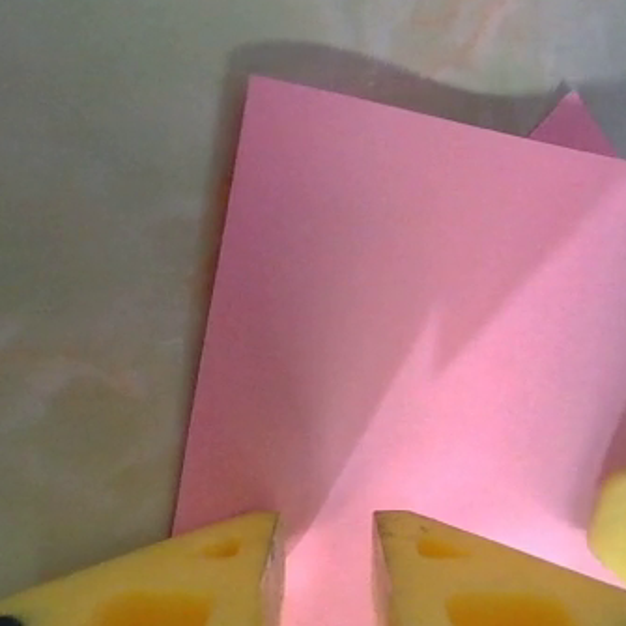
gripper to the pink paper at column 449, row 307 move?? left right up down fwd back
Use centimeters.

right: 1.7 cm, up: 1.7 cm, forward: 2.0 cm

